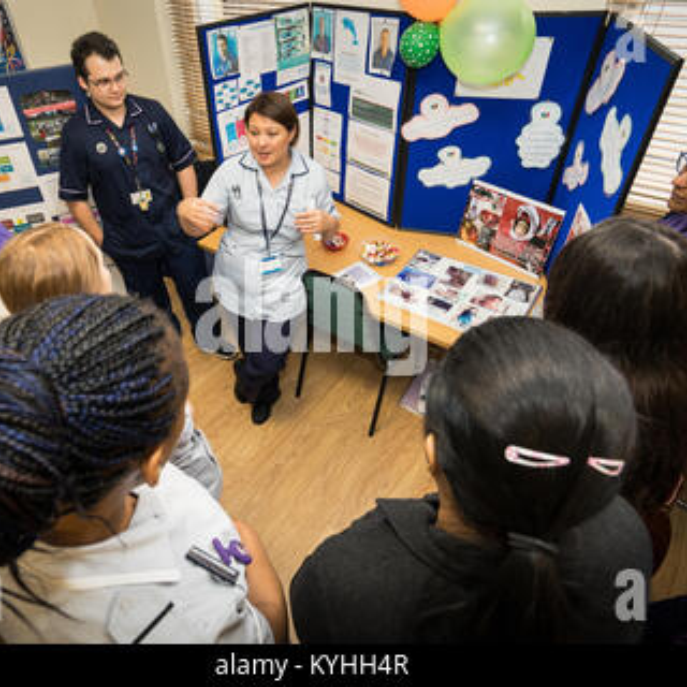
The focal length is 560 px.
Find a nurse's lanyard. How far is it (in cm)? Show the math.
Pixel: (132, 164)
Endpoints: (108, 127), (144, 211)
Size in the image = √((144 - 108)² + (211 - 127)²) = 91 px
True size ≈ 31.0 cm
Depth = focal length × true size / size in the image = 560 × 31.0 / 91 = 190.8 cm
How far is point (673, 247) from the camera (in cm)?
92.4
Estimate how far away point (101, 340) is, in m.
0.707
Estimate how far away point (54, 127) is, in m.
1.853
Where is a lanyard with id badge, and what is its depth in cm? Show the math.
Pixel: (271, 260)
Endpoints: (258, 174), (269, 275)
Size in the image = √((269 - 258)² + (275 - 174)²) = 102 px
True size ≈ 32.3 cm
Depth = focal length × true size / size in the image = 560 × 32.3 / 102 = 177.3 cm
